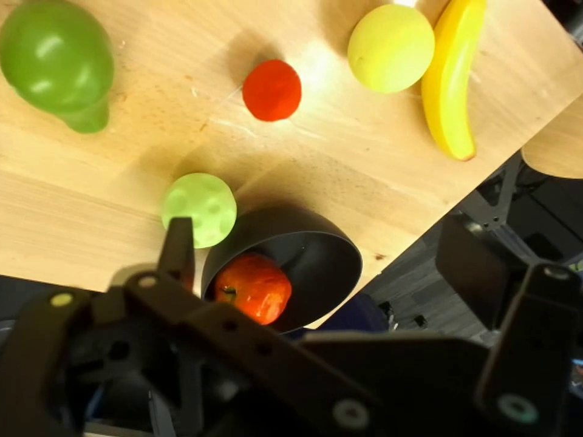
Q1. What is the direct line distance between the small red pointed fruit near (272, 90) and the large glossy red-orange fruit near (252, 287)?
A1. 20.5 cm.

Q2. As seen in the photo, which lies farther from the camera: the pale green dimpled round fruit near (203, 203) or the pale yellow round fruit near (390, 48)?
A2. The pale green dimpled round fruit.

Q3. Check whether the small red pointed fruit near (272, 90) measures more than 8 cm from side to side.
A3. No.

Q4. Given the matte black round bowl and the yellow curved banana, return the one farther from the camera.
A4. The matte black round bowl.

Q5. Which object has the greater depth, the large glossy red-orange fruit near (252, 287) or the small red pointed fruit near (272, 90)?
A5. The large glossy red-orange fruit.

